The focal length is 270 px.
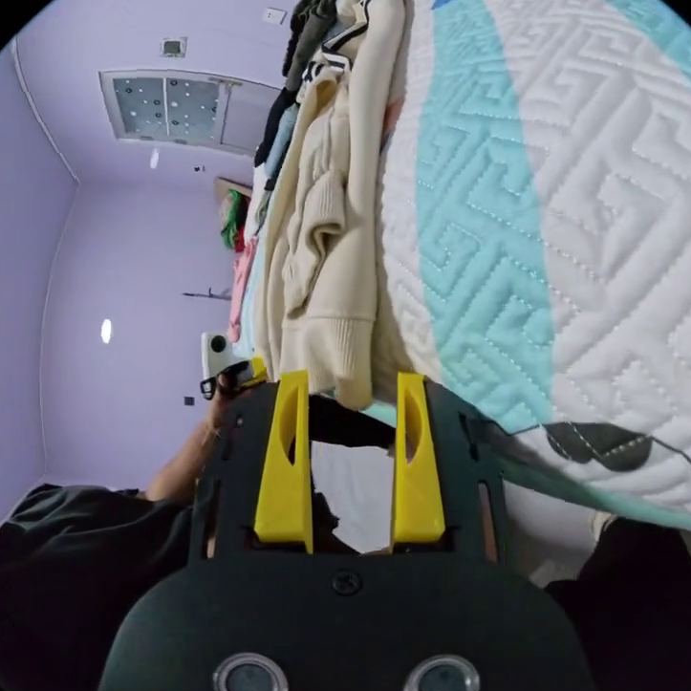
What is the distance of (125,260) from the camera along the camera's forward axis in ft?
7.639

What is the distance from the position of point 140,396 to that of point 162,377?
356mm

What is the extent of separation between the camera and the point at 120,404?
7.757 ft

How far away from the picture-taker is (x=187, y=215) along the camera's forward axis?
254.3 cm

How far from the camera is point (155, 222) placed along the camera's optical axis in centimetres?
241.7

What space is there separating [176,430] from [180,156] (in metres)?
2.857

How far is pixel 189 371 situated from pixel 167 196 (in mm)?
1999

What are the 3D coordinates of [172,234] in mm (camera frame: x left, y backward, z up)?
(1871, -2504, 1250)

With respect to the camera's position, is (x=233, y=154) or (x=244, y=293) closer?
(x=244, y=293)

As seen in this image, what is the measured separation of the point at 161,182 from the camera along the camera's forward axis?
2324 millimetres

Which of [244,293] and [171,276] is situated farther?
[171,276]

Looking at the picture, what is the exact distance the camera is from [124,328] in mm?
2370

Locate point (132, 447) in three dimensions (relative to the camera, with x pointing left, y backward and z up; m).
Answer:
(2.482, -2.413, -1.105)

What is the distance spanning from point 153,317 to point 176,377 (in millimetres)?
698

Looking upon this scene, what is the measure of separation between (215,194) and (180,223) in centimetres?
49.2

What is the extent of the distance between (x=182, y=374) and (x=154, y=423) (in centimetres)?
67.7

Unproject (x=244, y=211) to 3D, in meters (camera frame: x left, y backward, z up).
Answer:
(1.013, -2.475, 1.364)

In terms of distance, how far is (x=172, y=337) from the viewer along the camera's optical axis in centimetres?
257.5

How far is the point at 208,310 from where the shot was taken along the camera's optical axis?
2705 mm

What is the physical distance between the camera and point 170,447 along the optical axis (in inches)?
102.12
